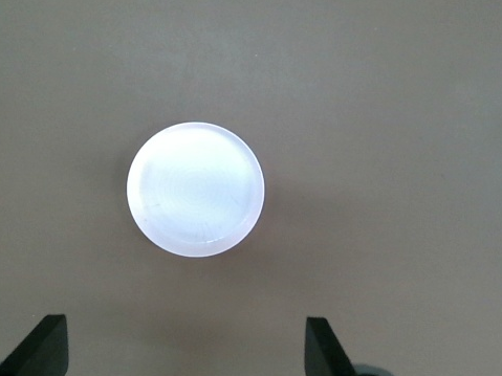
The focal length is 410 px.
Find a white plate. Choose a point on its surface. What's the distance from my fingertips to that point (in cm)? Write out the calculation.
Where the fingertips would meet: pixel (190, 327), depth ≈ 16.4 cm
White plate: pixel (195, 185), depth ≈ 56.0 cm
Ahead = object depth - fingertip depth = 56.0 - 16.4 = 39.6 cm
Right of the fingertips ≈ -2.0 cm
Down from the fingertips ≈ -5.1 cm
Total distance = sqrt(ahead^2 + right^2 + down^2) = sqrt(39.6^2 + (-2.0)^2 + (-5.1)^2) = 40.0 cm
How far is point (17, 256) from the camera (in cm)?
58.1
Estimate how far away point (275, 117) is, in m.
0.547
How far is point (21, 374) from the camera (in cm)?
11.4
